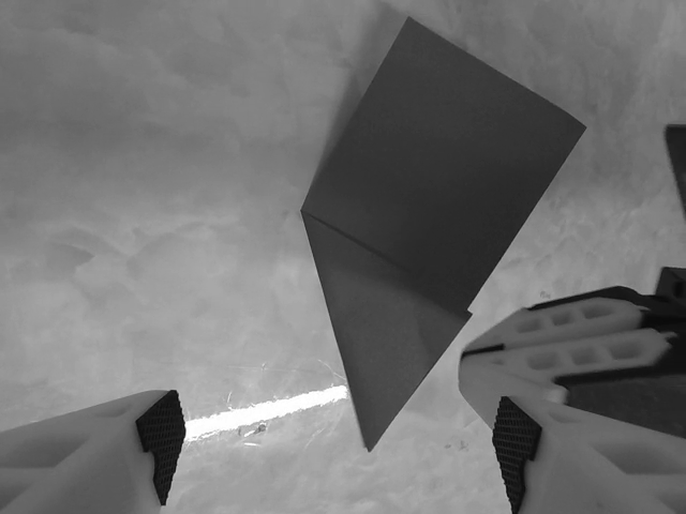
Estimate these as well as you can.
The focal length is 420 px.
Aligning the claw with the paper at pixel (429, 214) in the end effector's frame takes 4 cm to the right and 0 cm up.
